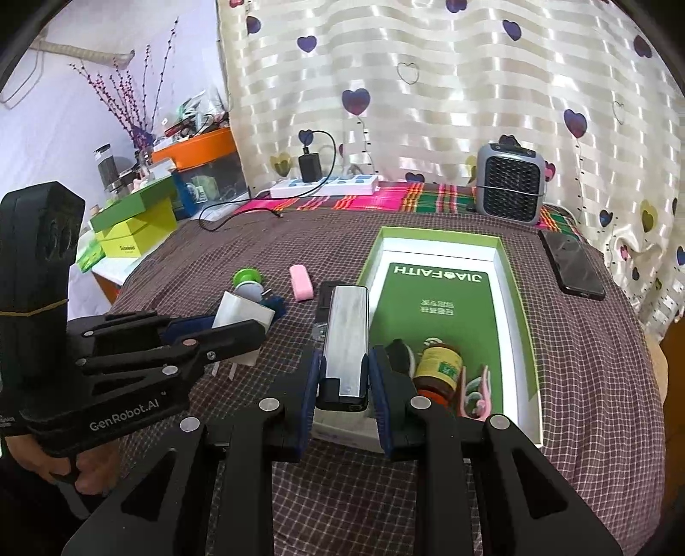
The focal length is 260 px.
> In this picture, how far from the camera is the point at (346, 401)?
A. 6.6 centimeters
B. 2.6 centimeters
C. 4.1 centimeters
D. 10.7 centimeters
D
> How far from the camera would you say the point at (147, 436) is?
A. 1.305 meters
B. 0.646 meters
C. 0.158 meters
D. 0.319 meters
C
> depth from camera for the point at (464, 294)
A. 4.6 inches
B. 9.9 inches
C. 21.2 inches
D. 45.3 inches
B
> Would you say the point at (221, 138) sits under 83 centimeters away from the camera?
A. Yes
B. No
A
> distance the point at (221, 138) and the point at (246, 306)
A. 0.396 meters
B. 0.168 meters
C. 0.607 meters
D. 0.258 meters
C
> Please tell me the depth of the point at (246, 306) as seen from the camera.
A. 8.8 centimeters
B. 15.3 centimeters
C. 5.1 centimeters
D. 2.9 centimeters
B
